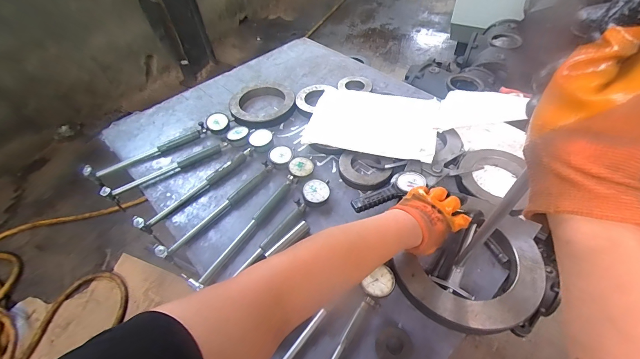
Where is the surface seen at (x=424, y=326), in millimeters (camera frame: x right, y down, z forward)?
(159, 225, 462)

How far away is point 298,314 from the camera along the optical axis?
29.4 centimetres

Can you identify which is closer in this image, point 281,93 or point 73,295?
point 281,93

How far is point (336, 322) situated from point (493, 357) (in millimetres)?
605

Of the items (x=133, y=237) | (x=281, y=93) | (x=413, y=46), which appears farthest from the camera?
(x=413, y=46)

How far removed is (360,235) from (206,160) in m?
0.50

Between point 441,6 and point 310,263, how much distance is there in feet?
8.13

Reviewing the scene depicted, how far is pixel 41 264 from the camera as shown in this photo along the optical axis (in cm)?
121.3

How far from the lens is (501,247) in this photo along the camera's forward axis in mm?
519

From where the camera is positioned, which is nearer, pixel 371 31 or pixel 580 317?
pixel 580 317

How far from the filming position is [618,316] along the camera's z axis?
0.18m

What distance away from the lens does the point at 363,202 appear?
57.0 centimetres

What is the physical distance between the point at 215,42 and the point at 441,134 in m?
1.82

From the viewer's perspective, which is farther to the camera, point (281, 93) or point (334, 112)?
point (281, 93)

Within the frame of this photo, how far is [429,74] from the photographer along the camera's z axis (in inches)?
34.07

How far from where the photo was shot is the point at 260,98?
82.1cm

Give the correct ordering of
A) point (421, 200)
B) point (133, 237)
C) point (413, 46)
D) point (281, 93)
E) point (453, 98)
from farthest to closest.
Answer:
point (413, 46) → point (133, 237) → point (281, 93) → point (453, 98) → point (421, 200)

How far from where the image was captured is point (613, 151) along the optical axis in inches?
7.10

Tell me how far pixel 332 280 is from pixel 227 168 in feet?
1.47

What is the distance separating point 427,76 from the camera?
2.838 feet

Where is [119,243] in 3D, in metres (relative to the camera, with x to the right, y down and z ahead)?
(-0.803, 0.258, 1.218)

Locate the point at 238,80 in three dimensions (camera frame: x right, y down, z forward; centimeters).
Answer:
(-24.7, -30.1, 92.1)

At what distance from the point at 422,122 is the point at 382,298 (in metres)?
0.41
